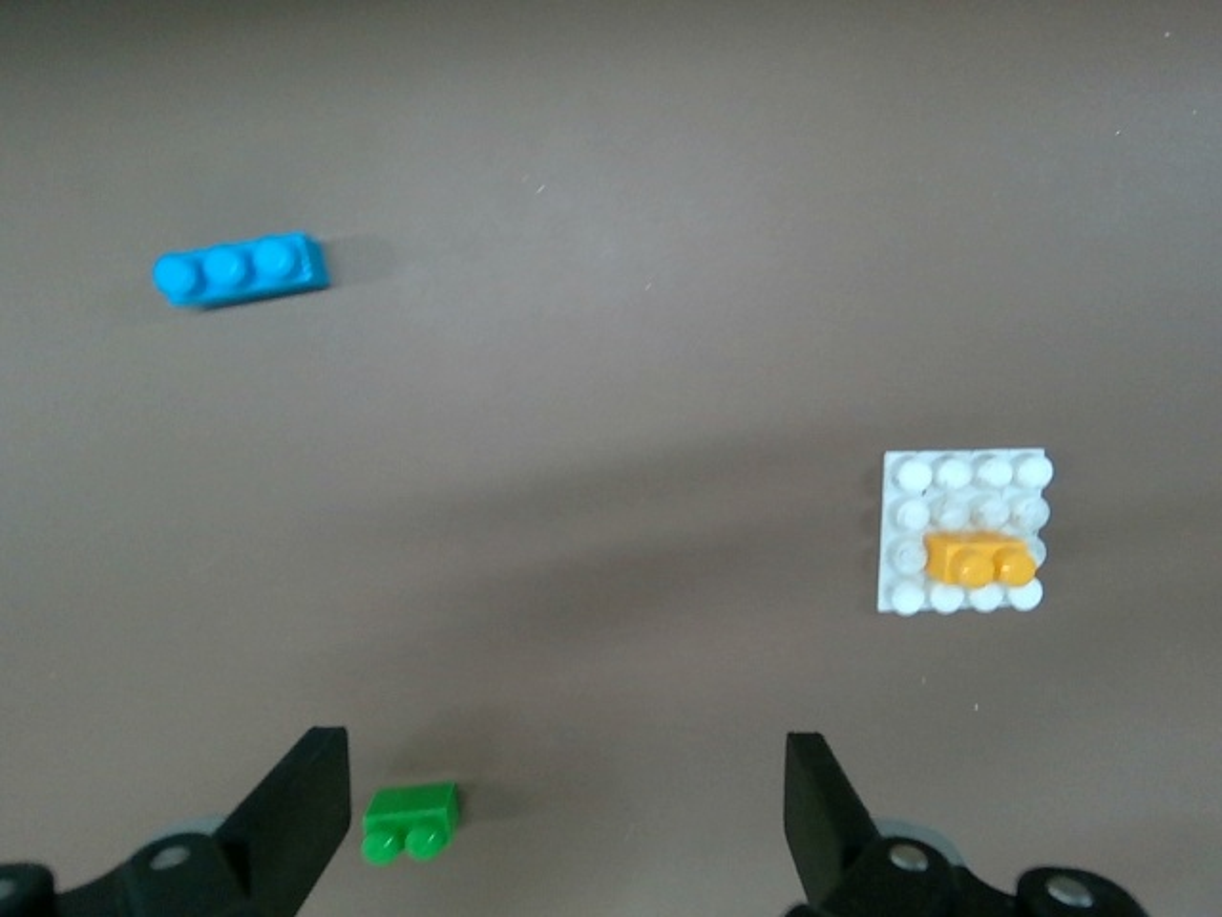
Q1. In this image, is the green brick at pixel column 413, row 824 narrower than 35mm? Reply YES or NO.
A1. NO.

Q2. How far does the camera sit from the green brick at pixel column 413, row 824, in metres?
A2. Approximately 0.54m.

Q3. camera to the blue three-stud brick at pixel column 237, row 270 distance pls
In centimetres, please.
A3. Approximately 47cm.

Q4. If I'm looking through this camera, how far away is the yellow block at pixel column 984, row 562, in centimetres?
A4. Approximately 52cm.

